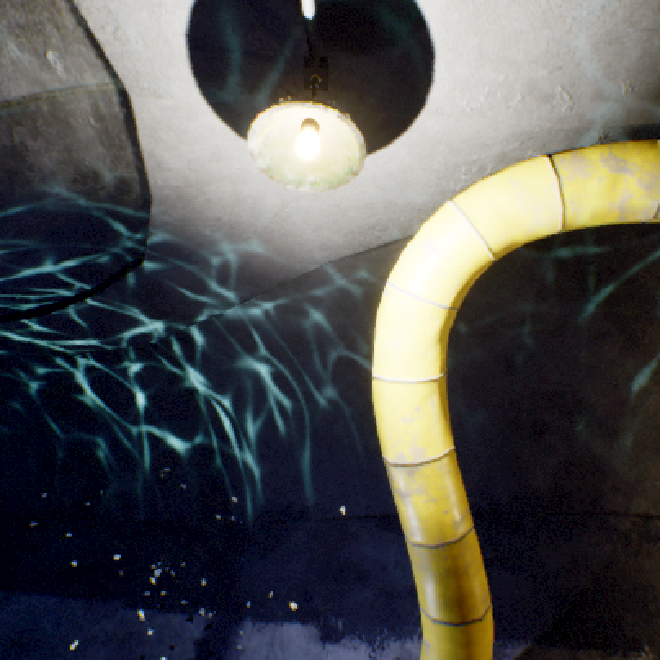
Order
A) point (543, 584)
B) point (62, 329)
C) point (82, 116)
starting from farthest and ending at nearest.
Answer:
point (62, 329), point (543, 584), point (82, 116)

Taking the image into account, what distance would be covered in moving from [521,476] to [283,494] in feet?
8.40

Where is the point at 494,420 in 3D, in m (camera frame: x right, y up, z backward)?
(1.31, -0.72, -4.11)

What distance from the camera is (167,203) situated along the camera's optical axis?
3.34m

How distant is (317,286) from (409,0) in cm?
236

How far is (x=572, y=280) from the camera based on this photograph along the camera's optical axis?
358 centimetres

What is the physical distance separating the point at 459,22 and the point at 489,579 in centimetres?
372

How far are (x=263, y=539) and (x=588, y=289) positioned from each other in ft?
13.5

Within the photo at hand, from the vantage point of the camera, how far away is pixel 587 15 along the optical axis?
81.9 inches

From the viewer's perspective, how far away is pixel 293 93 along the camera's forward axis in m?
2.53

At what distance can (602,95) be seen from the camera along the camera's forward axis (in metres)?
2.40

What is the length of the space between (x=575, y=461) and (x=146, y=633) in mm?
5090

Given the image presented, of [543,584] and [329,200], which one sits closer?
[329,200]

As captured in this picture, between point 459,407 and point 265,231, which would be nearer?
point 265,231

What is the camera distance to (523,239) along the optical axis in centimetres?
271

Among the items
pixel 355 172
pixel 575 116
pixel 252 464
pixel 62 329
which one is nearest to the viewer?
pixel 355 172

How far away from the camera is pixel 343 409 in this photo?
4868mm

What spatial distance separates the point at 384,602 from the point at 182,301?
309cm

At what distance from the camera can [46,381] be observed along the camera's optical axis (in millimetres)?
6445

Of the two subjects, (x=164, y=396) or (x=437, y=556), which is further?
(x=164, y=396)

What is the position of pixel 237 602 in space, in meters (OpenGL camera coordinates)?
(-0.98, -2.91, -5.60)

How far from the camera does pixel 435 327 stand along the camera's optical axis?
9.20 feet

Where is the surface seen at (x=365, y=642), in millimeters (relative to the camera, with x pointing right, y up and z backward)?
(308, -2680, -4435)
